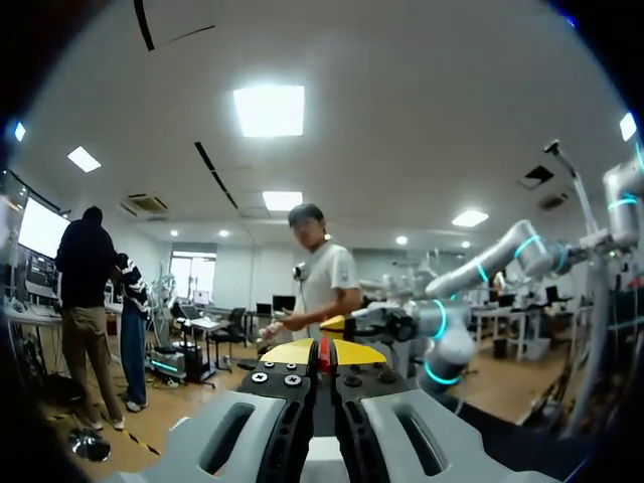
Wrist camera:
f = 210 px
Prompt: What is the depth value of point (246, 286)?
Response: 4657 mm

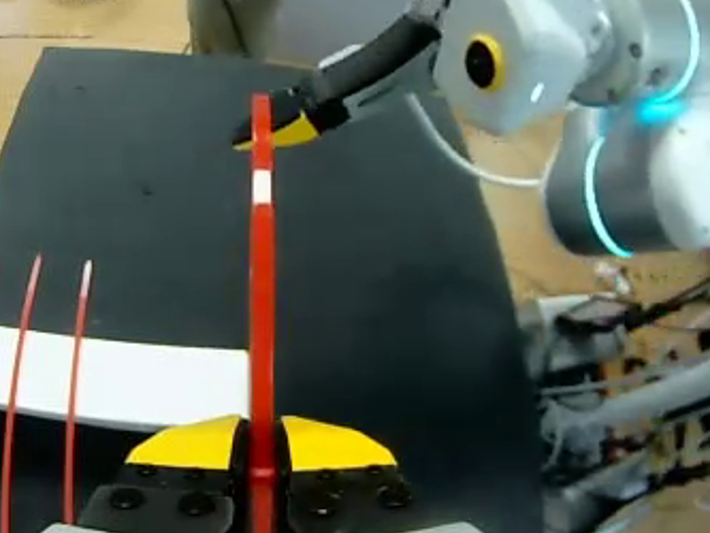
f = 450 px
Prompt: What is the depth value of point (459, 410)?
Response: 518 mm

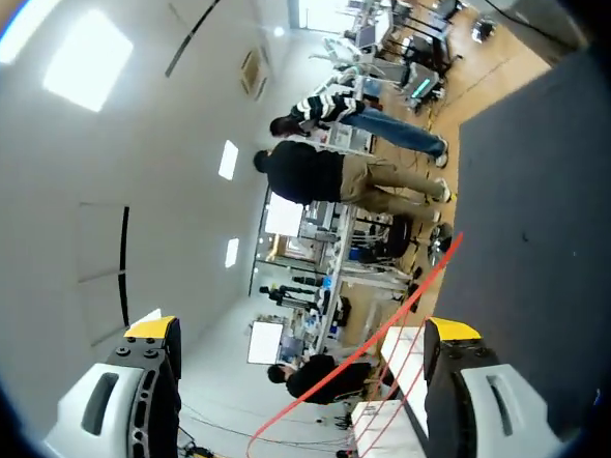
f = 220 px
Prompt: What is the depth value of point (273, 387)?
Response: 2640 mm

